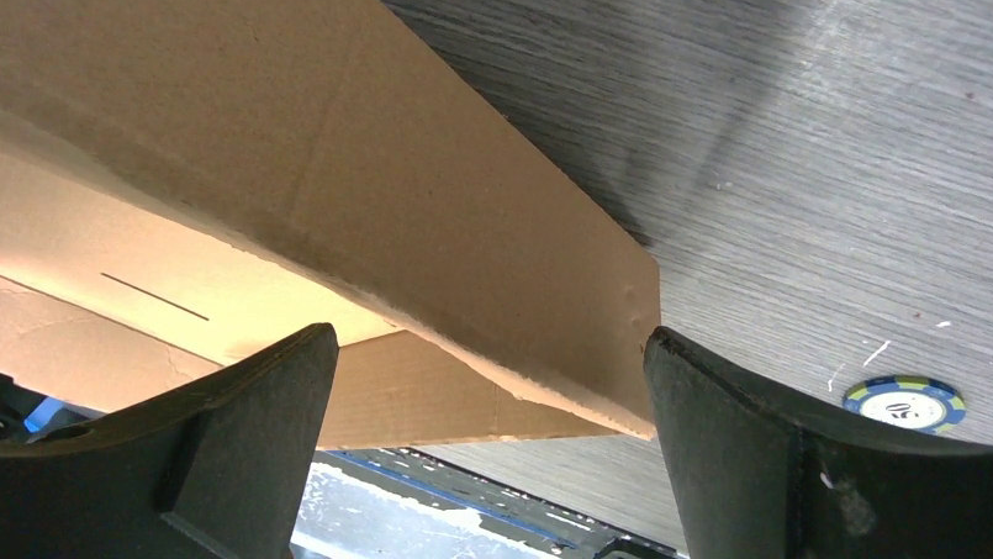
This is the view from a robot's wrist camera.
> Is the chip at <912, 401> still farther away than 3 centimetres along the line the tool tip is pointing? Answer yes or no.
no
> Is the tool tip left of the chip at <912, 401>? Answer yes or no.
yes
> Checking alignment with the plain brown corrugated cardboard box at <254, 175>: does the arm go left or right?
That's left.
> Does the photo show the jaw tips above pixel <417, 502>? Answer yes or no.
Yes.
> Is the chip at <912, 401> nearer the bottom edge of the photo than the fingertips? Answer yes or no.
Yes.
